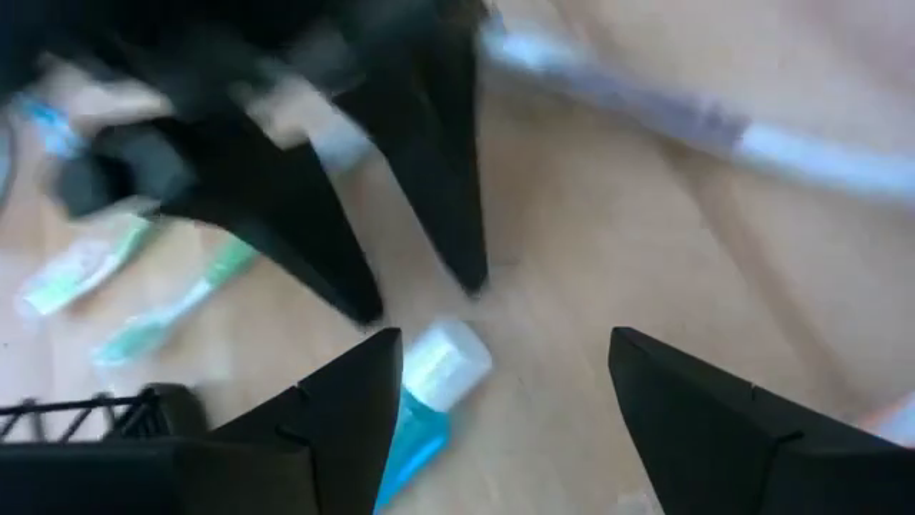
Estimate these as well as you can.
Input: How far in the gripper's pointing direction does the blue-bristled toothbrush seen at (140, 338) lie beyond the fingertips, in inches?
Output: The blue-bristled toothbrush seen at (140, 338): 4.2 in.
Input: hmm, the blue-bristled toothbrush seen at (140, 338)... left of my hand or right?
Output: I'm going with left.
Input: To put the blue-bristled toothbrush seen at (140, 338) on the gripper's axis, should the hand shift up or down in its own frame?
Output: It's down in the gripper's frame.
